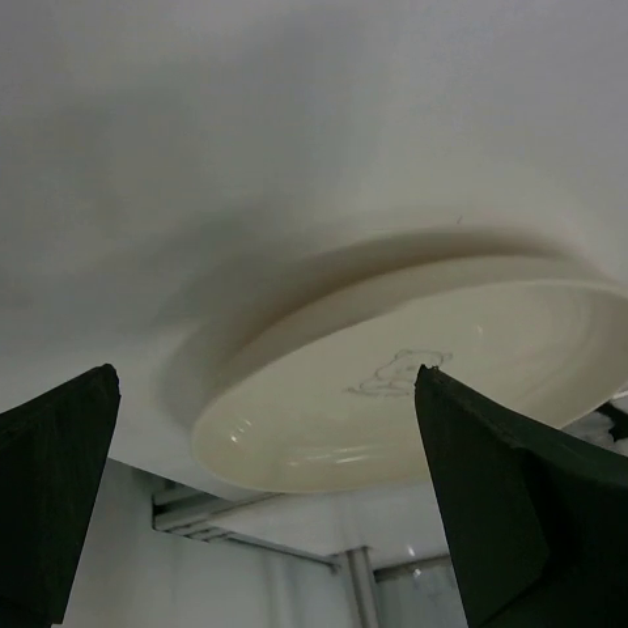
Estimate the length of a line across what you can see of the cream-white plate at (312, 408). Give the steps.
Real size: about 17.4 cm
Opposite edges: (194, 452), (627, 293)
Size in pixels = sqrt((627 - 194)^2 + (452 - 293)^2) = 461 px
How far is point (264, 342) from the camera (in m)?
0.180
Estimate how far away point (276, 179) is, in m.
0.135
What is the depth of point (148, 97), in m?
0.110
